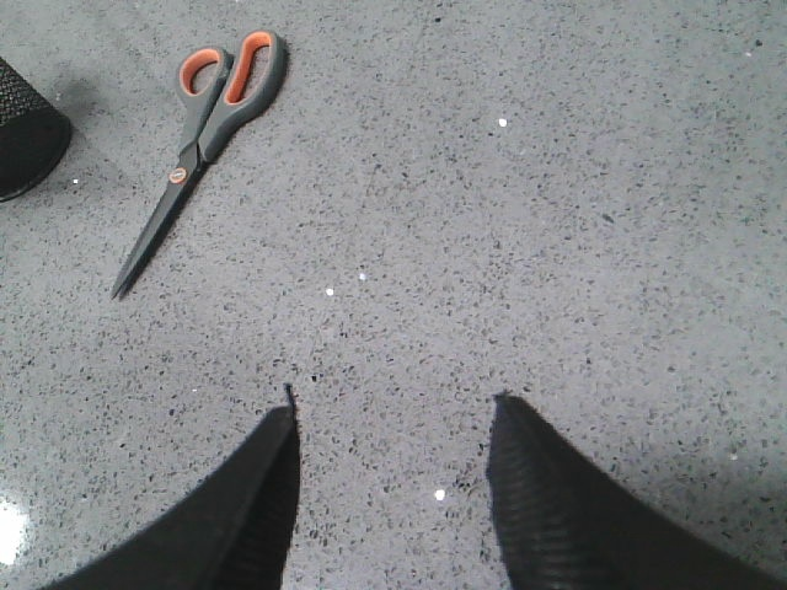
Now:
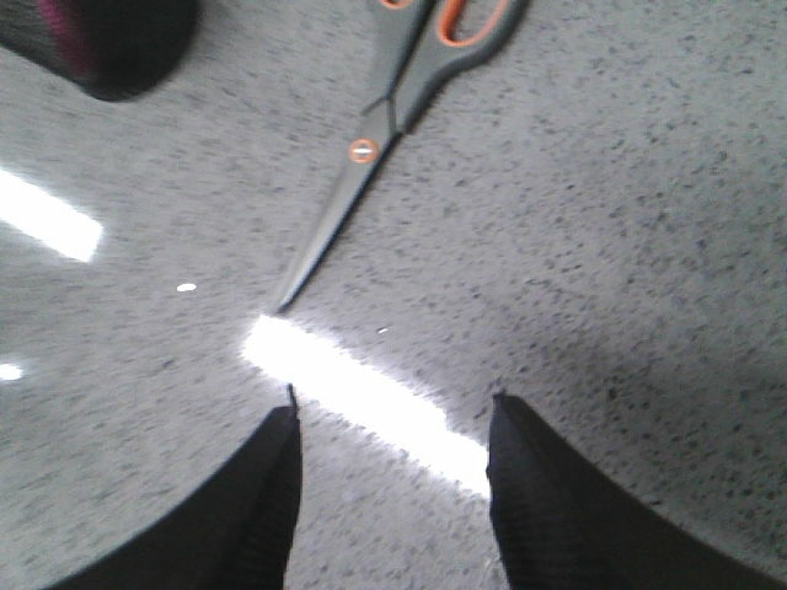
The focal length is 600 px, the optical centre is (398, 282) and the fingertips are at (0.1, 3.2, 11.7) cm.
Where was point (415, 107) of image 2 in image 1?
[214, 144]
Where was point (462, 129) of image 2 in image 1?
[249, 153]
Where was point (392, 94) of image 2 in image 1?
[197, 139]
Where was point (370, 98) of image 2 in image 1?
[183, 145]
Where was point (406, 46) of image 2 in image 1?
[205, 113]
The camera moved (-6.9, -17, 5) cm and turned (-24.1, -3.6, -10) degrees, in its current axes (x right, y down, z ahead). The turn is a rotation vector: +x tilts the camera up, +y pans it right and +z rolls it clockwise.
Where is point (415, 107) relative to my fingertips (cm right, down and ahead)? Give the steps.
In image 1: (214, 144)
Lens distortion: small
Without the rotation = (214, 144) rotated by (24.1, 3.6, 10) degrees = (275, -201)
Disparity in y = -201 - 107 = -308 px
Pixels from centre = -201 - 282 = -483 px
Depth = (focal length · move down - pixels from centre · move ahead) / disparity = (600 · (-17) - (-483) · 5) / (-308) = (-10200 - (-2415)) / (-308) = -7785 / (-308) = 25.3 cm
Right of the camera = (x - centre x) · depth / focal length = (415 - 398) · 25.3 / 600 = 0.7 cm
Down from the camera = (y - centre y) · depth / focal length = (107 - 282) · 25.3 / 600 = -7.4 cm
Offset = (right, down, depth) - fingertips = (0.7, -7.4, 25.3) - (0.1, 3.2, 11.7) = (0.6, -10.6, 13.6) cm
Between the fingers? no
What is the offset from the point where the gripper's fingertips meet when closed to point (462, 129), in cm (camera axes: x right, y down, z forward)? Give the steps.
In image 1: (249, 153)
Lens distortion: small
Without the rotation = (249, 153) rotated by (24.1, 3.6, 10) degrees = (315, -180)
Disparity in y = -180 - 129 = -309 px
Pixels from centre = -180 - 282 = -462 px
Depth = (focal length · move down - pixels from centre · move ahead) / disparity = (600 · (-17) - (-462) · 5) / (-309) = (-10200 - (-2310)) / (-309) = -7890 / (-309) = 25.5 cm
Right of the camera = (x - centre x) · depth / focal length = (462 - 398) · 25.5 / 600 = 2.7 cm
Down from the camera = (y - centre y) · depth / focal length = (129 - 282) · 25.5 / 600 = -6.5 cm
Offset = (right, down, depth) - fingertips = (2.7, -6.5, 25.5) - (0.1, 3.2, 11.7) = (2.6, -9.7, 13.8) cm
Between the fingers? no
